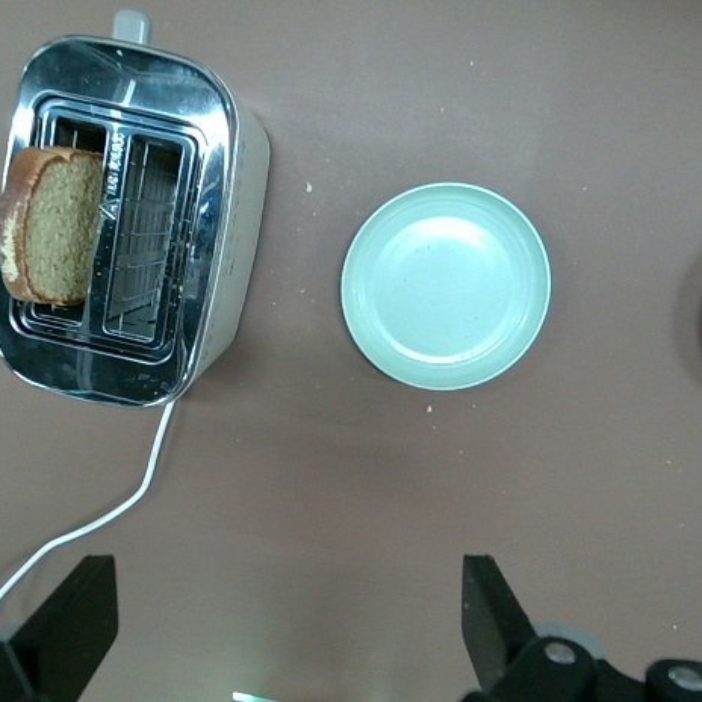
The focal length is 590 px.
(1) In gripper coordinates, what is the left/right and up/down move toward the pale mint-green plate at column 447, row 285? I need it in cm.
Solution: Right: 12.5 cm, up: 8.4 cm
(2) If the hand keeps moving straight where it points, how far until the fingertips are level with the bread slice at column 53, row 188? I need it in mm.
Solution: 219 mm
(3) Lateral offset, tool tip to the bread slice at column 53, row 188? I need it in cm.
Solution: Left: 16.5 cm
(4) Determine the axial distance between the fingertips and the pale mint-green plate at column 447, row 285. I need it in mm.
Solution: 417 mm
